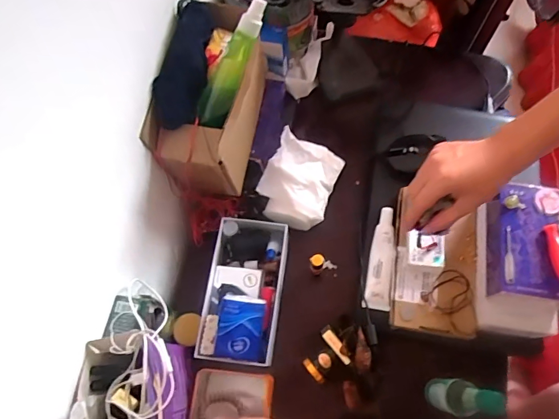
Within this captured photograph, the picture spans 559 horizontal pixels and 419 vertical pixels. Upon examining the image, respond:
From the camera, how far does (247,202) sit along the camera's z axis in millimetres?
668

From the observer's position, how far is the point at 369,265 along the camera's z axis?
1.919 feet

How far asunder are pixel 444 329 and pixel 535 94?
1.29 metres

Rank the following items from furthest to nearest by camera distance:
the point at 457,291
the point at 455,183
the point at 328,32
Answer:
the point at 328,32
the point at 457,291
the point at 455,183

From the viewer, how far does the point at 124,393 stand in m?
0.43

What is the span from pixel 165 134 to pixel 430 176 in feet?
1.00

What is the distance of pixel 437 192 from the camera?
0.45 m

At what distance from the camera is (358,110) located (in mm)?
713

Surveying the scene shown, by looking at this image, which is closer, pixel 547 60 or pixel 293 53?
pixel 293 53

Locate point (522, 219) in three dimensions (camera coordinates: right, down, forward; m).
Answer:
(0.301, 0.012, 0.501)

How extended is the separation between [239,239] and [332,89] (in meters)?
0.33

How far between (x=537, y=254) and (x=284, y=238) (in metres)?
0.32

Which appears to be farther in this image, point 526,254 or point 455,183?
point 526,254

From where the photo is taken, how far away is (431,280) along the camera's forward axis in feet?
1.83

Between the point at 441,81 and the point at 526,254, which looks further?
the point at 441,81

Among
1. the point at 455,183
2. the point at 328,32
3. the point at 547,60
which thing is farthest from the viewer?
the point at 547,60

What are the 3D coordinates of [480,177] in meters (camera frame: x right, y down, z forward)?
(0.213, -0.034, 0.432)

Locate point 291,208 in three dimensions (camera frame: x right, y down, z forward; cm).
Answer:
(1.8, -0.1, 60.3)

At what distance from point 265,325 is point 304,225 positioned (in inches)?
6.15

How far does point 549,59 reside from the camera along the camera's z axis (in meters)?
1.34

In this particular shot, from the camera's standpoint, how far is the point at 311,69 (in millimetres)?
697

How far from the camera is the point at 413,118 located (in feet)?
2.21

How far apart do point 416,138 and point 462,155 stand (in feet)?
0.64
